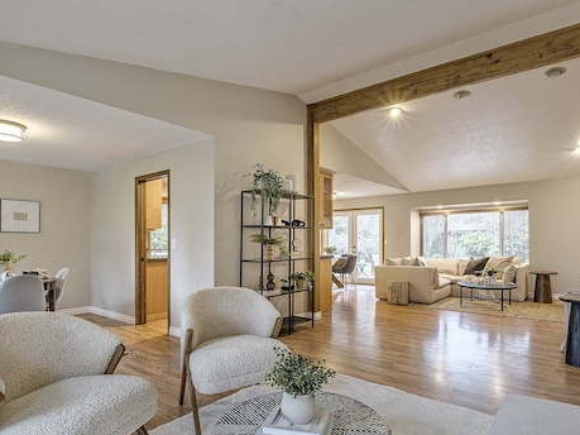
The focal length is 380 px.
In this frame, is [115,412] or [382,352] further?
[382,352]

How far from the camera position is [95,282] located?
5947 mm

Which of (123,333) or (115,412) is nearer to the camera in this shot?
(115,412)

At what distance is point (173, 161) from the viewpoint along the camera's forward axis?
4731mm

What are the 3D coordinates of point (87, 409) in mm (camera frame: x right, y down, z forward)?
(-825, 783, 1536)

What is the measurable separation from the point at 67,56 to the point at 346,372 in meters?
3.49

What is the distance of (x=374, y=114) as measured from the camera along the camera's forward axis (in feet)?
19.0

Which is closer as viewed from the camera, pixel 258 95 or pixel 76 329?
pixel 76 329

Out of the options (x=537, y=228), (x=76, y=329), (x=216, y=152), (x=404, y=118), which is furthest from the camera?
(x=537, y=228)

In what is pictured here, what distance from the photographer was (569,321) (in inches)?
137

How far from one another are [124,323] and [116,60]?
3381mm

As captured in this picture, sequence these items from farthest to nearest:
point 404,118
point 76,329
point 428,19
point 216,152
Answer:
point 404,118 > point 216,152 > point 428,19 > point 76,329

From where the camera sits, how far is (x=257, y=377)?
7.54 ft

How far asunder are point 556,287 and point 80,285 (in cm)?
847

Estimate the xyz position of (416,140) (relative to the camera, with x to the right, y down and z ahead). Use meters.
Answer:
(2.12, -1.27, 6.50)

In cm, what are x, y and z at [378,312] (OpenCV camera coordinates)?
(139, 150, 592)

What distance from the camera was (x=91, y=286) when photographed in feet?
19.7

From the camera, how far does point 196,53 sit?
3556 millimetres

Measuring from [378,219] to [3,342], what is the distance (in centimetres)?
901

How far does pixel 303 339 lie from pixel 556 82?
4.21 m

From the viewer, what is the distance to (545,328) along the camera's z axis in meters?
4.80

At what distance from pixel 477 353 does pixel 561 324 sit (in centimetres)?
224

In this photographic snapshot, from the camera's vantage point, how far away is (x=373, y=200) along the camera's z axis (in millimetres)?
9914
